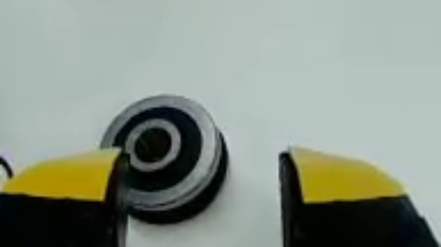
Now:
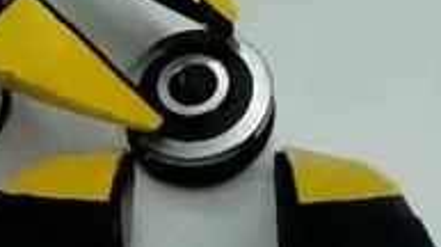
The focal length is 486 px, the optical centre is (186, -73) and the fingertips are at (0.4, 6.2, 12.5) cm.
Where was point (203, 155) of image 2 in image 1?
[170, 200]
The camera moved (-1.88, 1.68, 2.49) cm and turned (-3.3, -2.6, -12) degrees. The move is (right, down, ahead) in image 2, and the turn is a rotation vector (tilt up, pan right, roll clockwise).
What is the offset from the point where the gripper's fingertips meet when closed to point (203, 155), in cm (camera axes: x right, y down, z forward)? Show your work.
Same point in image 1: (170, 200)
Lens distortion: too large to triangulate
Depth ~ 11.1 cm
Right of the camera ~ 0.4 cm
Down from the camera ~ 5.7 cm
Offset = (right, down, depth) - fingertips = (0.4, 5.7, 11.1) - (0.4, 6.2, 12.5) = (0.0, -0.5, -1.4) cm
Between the fingers? yes
